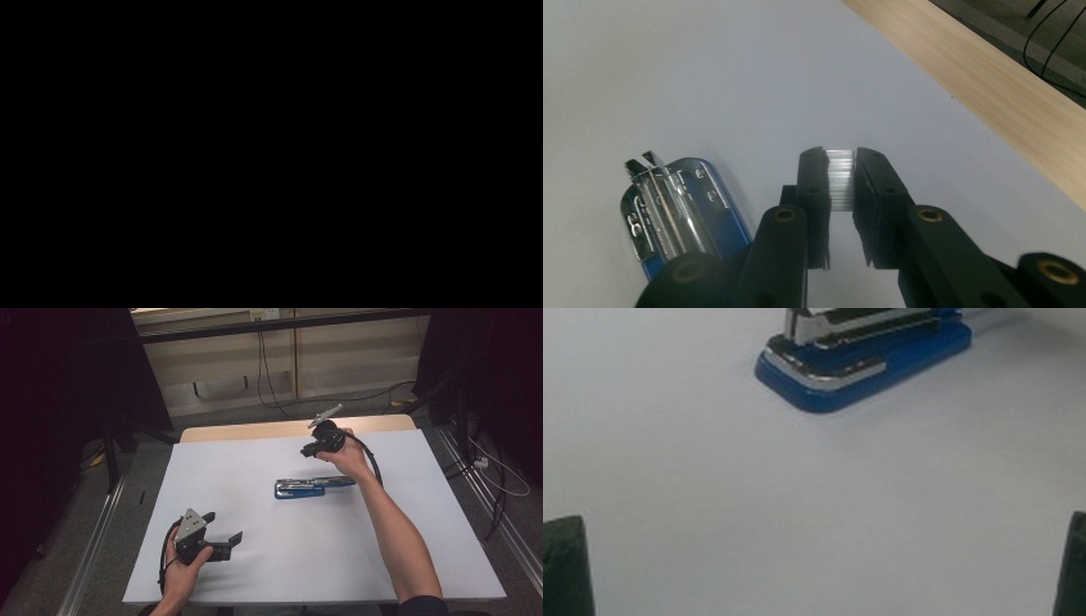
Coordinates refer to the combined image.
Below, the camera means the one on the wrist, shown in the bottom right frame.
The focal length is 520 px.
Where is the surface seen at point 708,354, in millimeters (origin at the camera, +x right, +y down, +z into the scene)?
(-61, -60, 295)

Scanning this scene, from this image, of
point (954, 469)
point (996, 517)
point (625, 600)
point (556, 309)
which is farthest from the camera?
point (556, 309)

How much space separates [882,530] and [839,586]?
33mm

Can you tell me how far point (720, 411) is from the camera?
0.830 ft

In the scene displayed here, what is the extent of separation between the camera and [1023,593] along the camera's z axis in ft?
0.615

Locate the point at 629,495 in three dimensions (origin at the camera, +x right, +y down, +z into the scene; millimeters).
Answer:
(-75, 13, 203)

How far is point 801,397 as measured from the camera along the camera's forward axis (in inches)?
10.16

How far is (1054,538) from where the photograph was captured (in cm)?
21.1

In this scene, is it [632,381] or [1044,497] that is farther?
[632,381]

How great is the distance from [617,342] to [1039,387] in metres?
0.240

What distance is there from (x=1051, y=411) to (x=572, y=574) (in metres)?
0.266

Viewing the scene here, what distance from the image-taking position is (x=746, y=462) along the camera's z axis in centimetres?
22.7

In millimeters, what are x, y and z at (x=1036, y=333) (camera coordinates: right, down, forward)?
(144, -83, 356)

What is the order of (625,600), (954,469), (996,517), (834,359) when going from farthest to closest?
(834,359) > (954,469) > (996,517) > (625,600)

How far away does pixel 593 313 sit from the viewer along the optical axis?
0.321 meters

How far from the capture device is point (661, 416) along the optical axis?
0.246 meters

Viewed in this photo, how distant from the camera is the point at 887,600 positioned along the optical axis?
178mm

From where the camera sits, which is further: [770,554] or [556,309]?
[556,309]

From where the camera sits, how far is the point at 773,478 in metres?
0.220

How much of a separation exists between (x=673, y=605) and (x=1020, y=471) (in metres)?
0.165

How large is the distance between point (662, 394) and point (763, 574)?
12.3 centimetres

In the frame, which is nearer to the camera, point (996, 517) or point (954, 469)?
point (996, 517)

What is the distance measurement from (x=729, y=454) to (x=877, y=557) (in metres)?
0.081
